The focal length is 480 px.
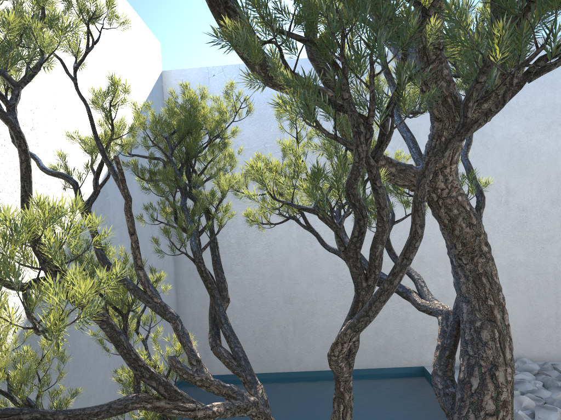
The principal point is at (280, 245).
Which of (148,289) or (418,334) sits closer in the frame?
(148,289)

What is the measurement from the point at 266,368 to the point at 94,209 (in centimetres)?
219

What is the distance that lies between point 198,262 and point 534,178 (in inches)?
140

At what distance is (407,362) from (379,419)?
1.13 meters

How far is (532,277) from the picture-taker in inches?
163

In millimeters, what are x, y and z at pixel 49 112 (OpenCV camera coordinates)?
(-1144, -659, 2401)

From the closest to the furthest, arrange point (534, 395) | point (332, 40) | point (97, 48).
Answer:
point (332, 40) → point (97, 48) → point (534, 395)

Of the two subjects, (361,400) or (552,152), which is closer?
(361,400)

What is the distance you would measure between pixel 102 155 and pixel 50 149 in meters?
1.23

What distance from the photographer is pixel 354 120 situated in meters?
0.77

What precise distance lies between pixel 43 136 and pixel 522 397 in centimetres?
318

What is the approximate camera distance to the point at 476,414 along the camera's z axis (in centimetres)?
125

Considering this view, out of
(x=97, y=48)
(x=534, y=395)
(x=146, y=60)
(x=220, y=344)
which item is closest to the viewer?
(x=220, y=344)

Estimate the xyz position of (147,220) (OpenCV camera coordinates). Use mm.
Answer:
(-1021, -192, 3709)

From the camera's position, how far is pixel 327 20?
2.28 feet

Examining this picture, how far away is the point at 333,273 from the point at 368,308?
11.0 feet

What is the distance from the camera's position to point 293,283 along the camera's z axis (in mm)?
4278

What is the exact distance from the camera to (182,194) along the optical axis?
5.84 feet

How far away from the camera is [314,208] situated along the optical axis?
3.38ft

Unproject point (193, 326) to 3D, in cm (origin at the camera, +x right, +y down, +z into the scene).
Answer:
(-78, 73, 435)

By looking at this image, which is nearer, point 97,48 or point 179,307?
point 97,48

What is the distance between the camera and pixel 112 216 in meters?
3.08

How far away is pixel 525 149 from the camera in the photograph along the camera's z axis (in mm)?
4121
